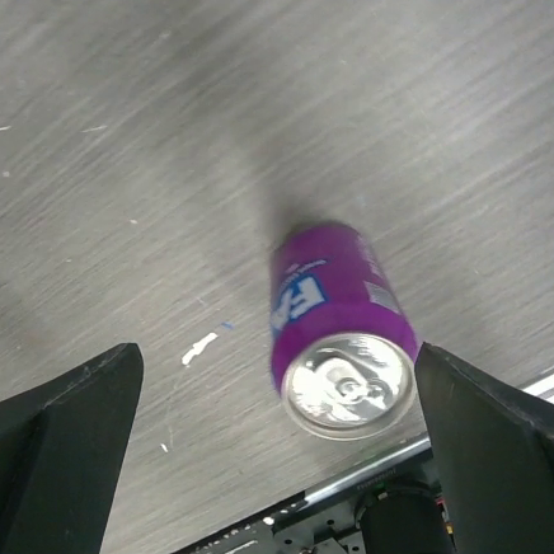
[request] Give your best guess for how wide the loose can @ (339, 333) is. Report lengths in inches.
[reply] ~2.3 in
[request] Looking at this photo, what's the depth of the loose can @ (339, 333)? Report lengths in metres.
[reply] ~0.192 m
